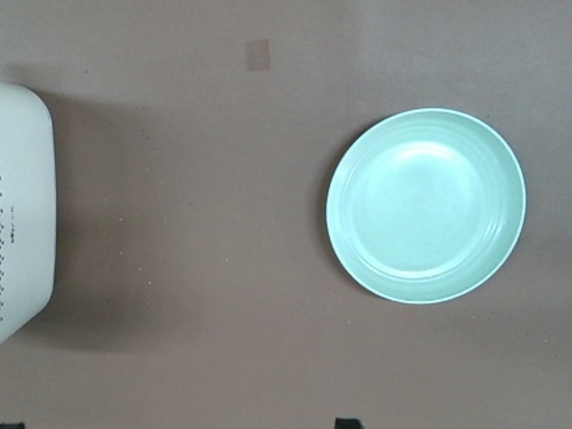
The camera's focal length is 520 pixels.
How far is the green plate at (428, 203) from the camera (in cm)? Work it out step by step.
Physical span ≈ 20.1 cm
Edges: (326, 206), (525, 206)
Span in pixels = 525 - 326 = 199 px
Distance from the camera = focal length · physical span / span in pixels = 520 · 20.1 / 199 = 52.5 cm
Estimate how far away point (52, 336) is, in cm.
58.7
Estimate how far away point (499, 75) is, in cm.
51.7
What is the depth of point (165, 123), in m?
0.54
